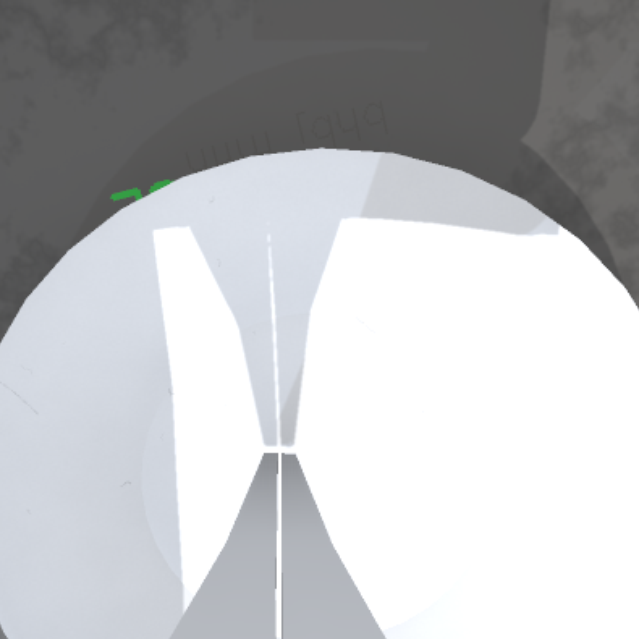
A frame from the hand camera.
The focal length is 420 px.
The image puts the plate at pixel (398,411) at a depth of 4.6 inches.
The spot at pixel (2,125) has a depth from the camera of 3.9 inches.
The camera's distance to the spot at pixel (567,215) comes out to 4.6 inches.
